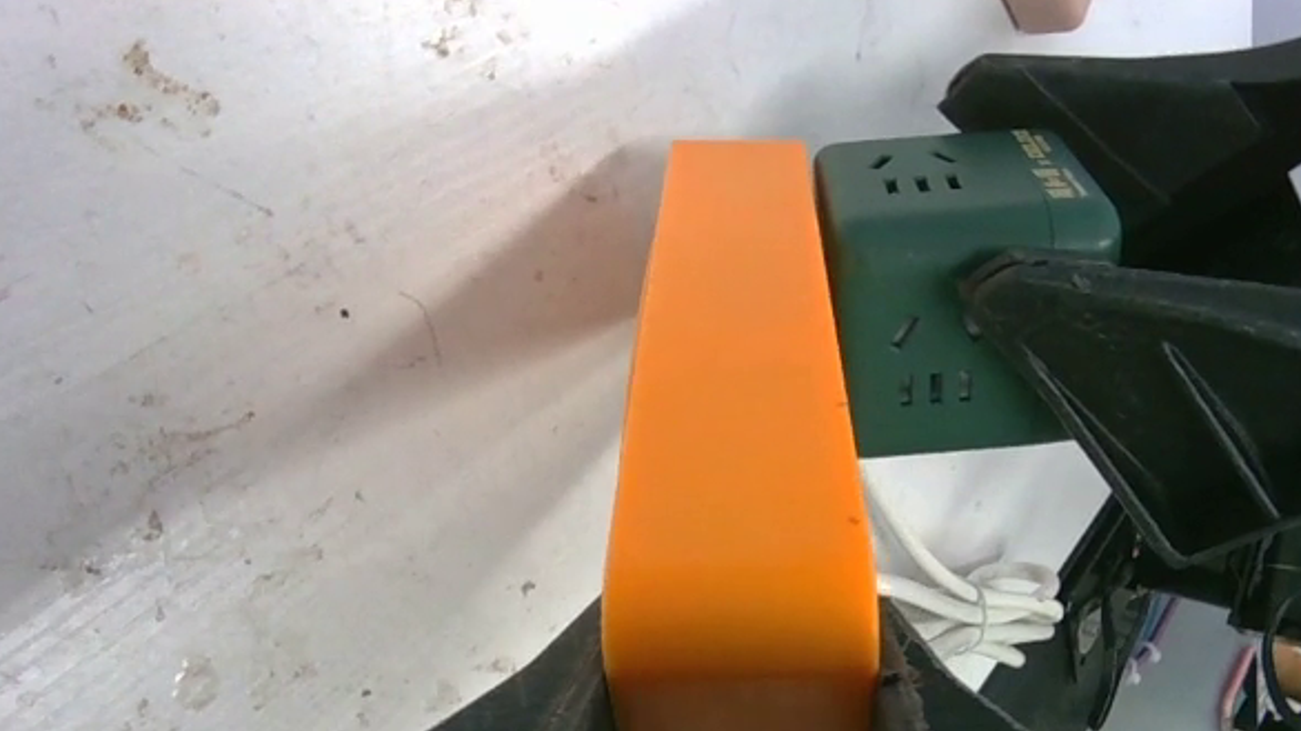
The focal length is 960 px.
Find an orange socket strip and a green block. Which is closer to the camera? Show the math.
Orange socket strip: pixel (740, 556), depth: about 10.7 cm
Green block: pixel (938, 201), depth: about 19.4 cm
Depths: 10.7 < 19.4
Answer: orange socket strip
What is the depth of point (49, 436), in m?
0.157
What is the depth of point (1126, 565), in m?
0.565
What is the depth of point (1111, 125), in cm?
22.4
